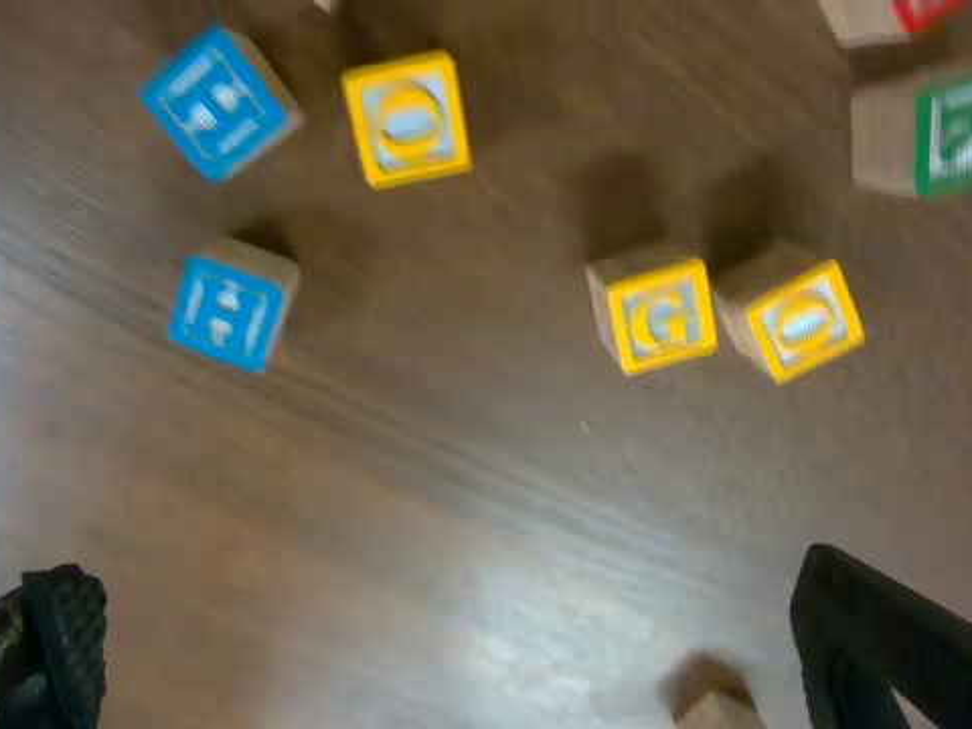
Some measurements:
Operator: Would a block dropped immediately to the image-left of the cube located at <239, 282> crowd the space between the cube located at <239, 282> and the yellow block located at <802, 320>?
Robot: no
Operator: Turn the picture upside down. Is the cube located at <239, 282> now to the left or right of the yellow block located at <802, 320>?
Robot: right
